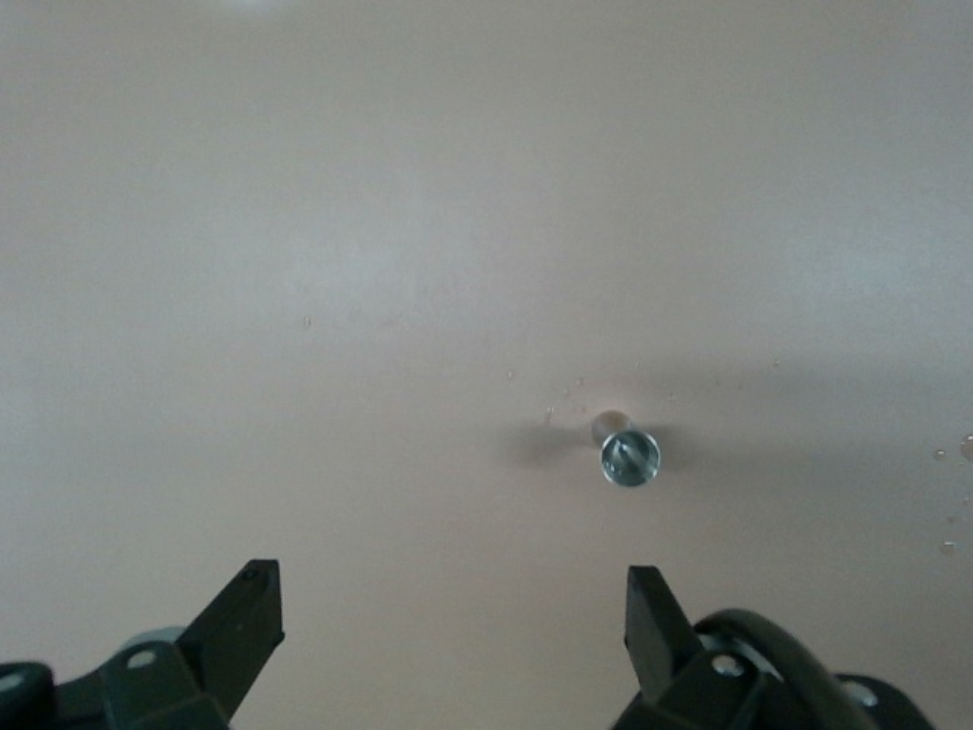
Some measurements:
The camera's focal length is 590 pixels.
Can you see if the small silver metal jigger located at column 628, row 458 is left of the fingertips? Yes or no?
no

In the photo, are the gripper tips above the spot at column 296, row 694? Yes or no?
Yes.

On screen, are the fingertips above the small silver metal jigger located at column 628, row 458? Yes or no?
No.

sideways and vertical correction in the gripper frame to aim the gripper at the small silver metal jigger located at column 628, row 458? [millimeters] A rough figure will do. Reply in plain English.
Aligning the claw with the small silver metal jigger located at column 628, row 458 in gripper coordinates takes 121 millimetres right and 36 millimetres down.

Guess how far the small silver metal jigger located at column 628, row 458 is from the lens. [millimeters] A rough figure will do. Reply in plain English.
Relative to the camera, the small silver metal jigger located at column 628, row 458 sits at a depth of 478 millimetres.

